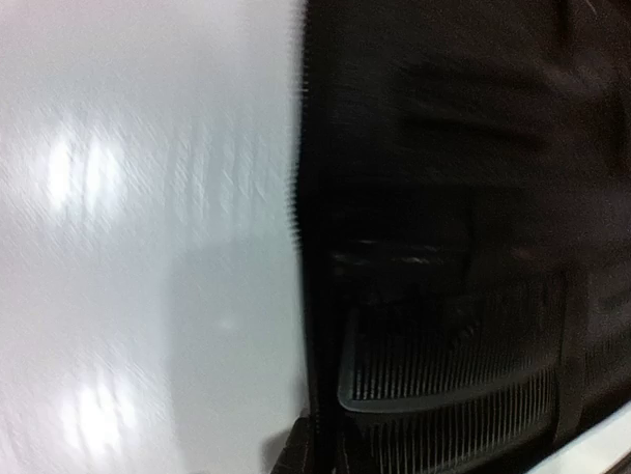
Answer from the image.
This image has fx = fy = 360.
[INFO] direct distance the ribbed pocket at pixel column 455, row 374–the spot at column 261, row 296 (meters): 0.064
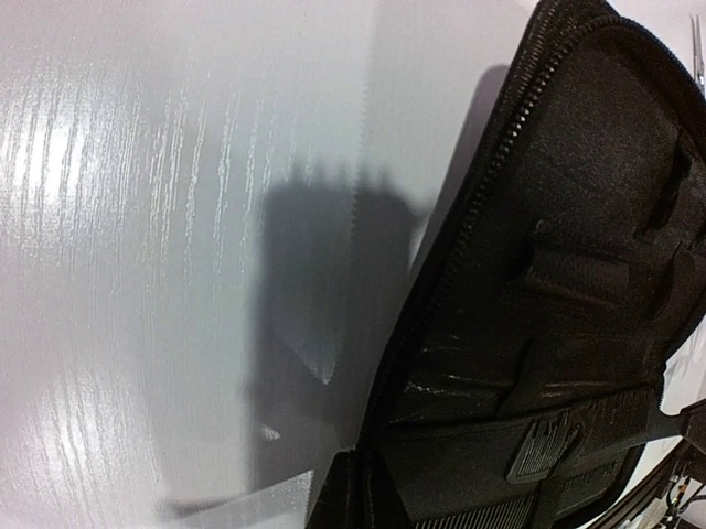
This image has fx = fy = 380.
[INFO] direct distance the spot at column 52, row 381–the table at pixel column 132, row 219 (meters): 0.045
